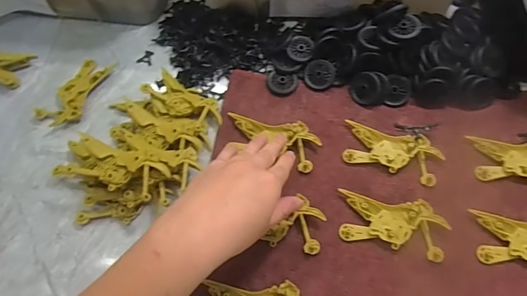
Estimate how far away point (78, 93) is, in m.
0.46
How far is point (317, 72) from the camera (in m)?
0.47
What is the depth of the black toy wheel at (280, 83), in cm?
47.2
